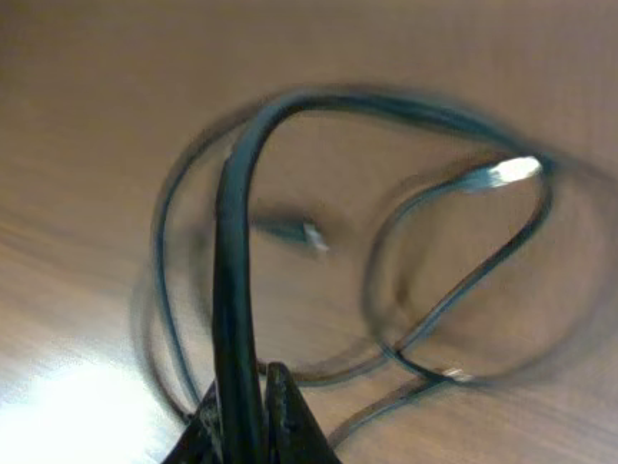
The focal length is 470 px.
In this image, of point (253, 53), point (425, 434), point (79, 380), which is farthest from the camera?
point (79, 380)

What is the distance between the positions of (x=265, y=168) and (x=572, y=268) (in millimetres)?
190

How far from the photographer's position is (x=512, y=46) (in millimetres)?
278

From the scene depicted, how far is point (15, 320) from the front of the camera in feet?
1.277

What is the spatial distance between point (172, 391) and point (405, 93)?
262 millimetres

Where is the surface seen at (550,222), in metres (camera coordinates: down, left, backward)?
(-0.005, -0.129, -0.268)

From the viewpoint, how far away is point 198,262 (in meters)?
0.334

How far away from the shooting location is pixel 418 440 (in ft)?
0.928

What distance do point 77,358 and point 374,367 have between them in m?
0.242

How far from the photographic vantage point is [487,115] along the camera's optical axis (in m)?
0.280

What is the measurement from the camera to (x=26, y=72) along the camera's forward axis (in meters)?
0.400

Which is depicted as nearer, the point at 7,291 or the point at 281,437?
the point at 281,437

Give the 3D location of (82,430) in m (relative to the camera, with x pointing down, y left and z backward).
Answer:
(0.161, 0.184, -0.360)

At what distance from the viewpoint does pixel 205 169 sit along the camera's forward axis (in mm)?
336

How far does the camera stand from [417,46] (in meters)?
0.294

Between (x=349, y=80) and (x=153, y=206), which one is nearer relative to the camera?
(x=349, y=80)

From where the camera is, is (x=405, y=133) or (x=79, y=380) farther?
(x=79, y=380)

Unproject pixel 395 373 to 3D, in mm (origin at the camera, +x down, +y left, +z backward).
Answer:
(85, -51, -289)

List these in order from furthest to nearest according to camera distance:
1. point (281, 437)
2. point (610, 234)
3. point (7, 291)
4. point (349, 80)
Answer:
point (7, 291), point (349, 80), point (610, 234), point (281, 437)

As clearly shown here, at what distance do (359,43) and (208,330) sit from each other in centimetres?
22.0

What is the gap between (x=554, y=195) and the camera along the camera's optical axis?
0.879 ft

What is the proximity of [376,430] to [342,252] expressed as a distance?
0.110m

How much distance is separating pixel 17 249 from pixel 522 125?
0.407m
